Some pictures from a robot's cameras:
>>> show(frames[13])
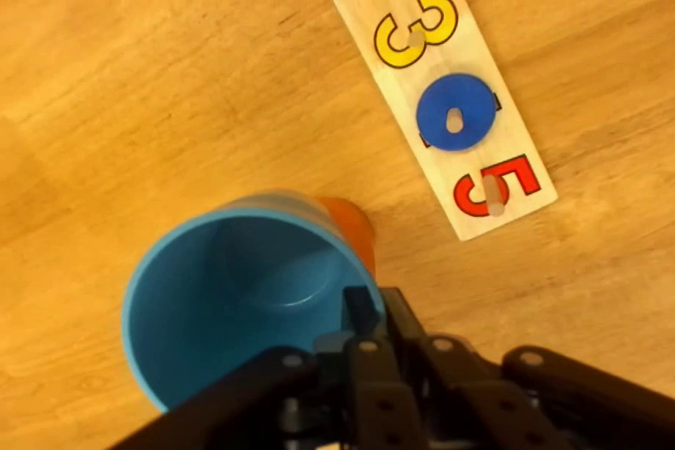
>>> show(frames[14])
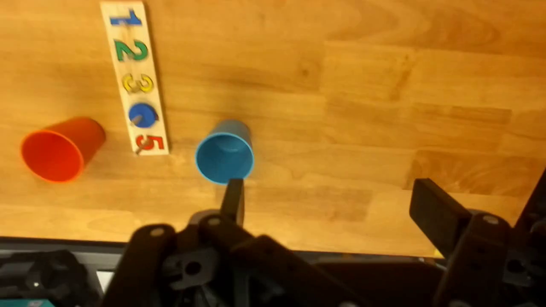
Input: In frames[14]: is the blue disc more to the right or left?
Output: left
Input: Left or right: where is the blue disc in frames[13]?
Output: right
